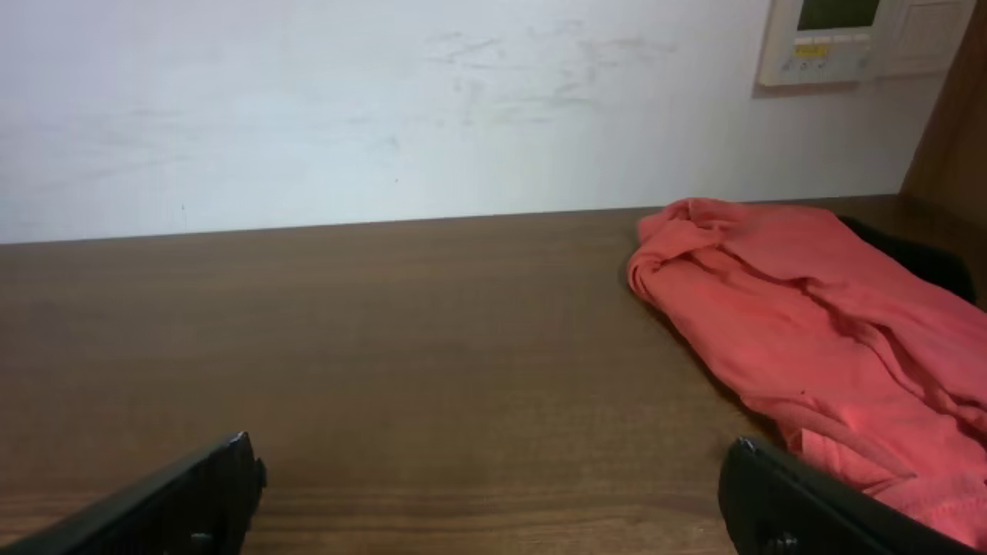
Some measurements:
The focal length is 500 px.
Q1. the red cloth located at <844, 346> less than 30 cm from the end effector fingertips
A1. no

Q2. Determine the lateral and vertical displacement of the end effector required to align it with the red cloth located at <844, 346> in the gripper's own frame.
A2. right by 25.5 cm and down by 12.3 cm

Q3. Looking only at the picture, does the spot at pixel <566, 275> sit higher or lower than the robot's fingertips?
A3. higher

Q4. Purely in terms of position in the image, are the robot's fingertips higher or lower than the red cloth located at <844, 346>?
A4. lower

